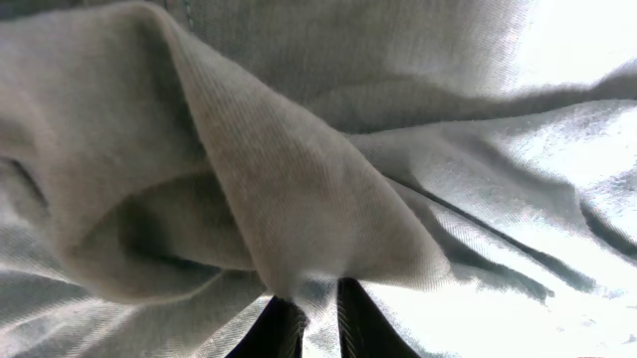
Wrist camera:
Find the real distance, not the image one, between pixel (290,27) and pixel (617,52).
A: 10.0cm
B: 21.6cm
A
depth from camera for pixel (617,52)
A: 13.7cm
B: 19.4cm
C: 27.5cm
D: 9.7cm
D
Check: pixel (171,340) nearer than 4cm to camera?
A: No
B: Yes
A
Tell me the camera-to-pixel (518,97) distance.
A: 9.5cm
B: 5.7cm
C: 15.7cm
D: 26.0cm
A
